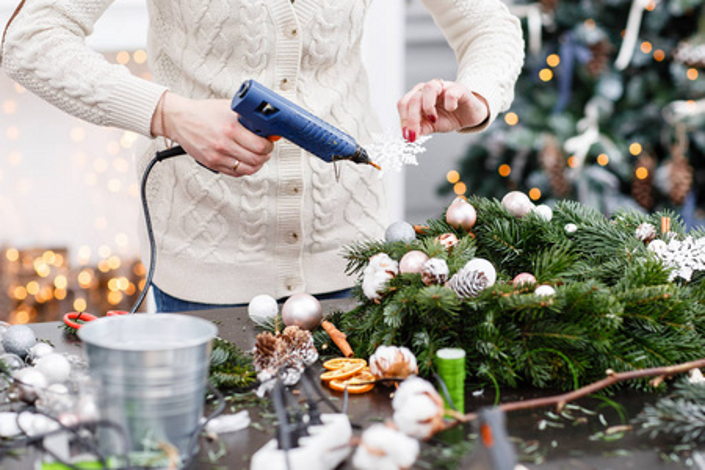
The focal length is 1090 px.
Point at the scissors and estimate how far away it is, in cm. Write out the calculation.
Position in the image: (86, 317)
Edge pixels: (65, 320), (129, 312)
Apparent size = √((129 − 65)² + (320 − 312)²) = 64 px
True size ≈ 8.0 cm
Distance = focal length × true size / apparent size = 1090 × 8.0 / 64 = 136.2 cm
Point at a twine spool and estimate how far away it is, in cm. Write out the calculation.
Position in the image: (453, 375)
Edge pixels: (448, 348), (461, 412)
Apparent size = √((461 − 448)² + (412 − 348)²) = 65 px
True size ≈ 6.3 cm
Distance = focal length × true size / apparent size = 1090 × 6.3 / 65 = 105.6 cm
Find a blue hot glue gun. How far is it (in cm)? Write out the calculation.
Position in the image: (293, 124)
Edge pixels: (235, 96), (378, 166)
Apparent size = √((378 − 235)² + (166 − 96)²) = 159 px
True size ≈ 18.8 cm
Distance = focal length × true size / apparent size = 1090 × 18.8 / 159 = 128.9 cm
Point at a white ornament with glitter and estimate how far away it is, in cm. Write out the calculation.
Position in the image: (394, 151)
Edge pixels: (367, 152), (425, 148)
Apparent size = √((425 − 367)² + (152 − 148)²) = 58 px
True size ≈ 7.5 cm
Distance = focal length × true size / apparent size = 1090 × 7.5 / 58 = 140.9 cm
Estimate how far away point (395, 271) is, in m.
1.216
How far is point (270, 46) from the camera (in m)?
1.513
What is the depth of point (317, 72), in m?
1.578
